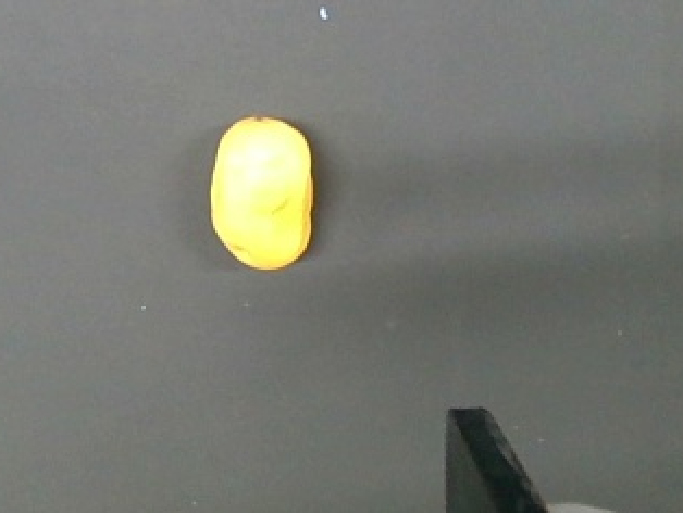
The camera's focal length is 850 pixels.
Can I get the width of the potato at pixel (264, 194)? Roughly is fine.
61 mm.
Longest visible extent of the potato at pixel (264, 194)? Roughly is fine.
90 mm.
